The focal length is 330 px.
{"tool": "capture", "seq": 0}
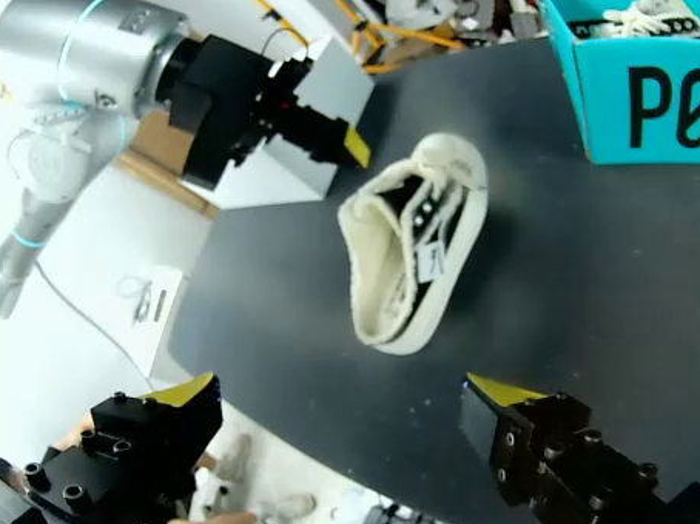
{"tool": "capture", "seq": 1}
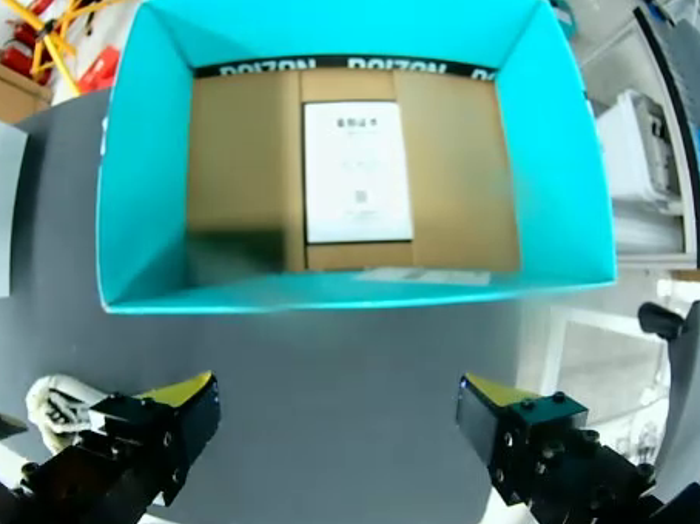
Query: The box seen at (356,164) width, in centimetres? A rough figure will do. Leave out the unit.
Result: 11
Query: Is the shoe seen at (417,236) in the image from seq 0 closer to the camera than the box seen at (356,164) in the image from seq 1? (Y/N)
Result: Y.
